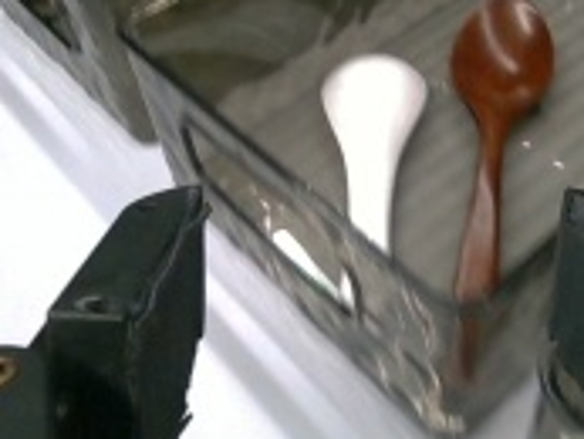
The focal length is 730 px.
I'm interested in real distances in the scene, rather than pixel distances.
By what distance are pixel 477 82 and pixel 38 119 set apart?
0.191 m

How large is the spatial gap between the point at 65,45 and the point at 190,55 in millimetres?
62

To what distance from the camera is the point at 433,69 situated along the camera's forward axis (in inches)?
12.52

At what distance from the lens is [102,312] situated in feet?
0.230

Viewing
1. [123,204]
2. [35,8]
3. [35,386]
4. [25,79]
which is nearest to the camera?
[35,386]

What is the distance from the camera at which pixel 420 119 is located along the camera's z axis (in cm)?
29.7

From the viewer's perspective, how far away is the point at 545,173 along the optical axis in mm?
269

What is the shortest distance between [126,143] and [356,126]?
98mm

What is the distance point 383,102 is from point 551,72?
70 mm

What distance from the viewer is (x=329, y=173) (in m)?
0.285

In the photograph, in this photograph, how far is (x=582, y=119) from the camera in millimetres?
286

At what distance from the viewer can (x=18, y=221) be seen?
0.291 m

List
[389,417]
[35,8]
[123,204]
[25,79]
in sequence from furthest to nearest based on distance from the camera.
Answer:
[25,79] → [35,8] → [123,204] → [389,417]

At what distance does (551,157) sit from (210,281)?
0.135 meters

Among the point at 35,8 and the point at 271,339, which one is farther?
the point at 35,8

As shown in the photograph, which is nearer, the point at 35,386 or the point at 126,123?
the point at 35,386

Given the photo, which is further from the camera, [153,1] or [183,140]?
[153,1]

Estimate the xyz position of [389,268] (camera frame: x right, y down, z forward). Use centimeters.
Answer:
(2.2, 1.1, 16.5)

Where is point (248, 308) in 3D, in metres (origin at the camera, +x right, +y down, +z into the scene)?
(-0.015, 0.030, 0.251)

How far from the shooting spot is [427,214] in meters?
0.265

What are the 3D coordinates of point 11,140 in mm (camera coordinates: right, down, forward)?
(-123, -35, 322)

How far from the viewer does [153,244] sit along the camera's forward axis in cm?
8.4

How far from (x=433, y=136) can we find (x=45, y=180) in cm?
15.9
